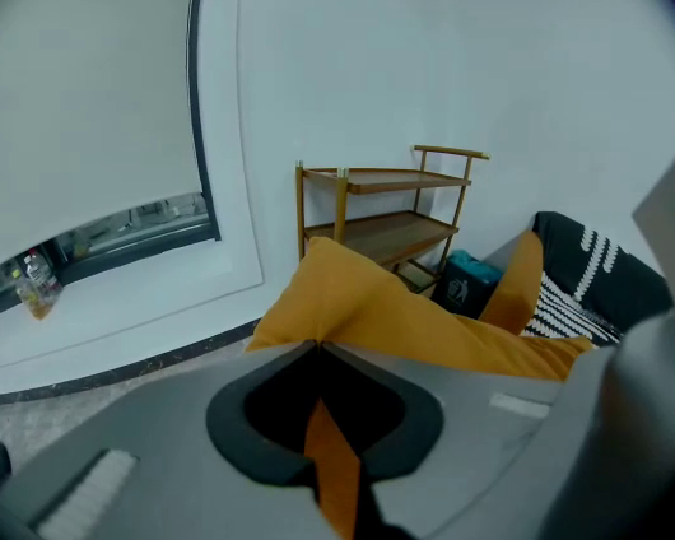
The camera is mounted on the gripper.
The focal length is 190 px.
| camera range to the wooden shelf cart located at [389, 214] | 92.4 cm |
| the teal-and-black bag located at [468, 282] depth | 86.0 cm |
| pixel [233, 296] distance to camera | 66.7 cm |
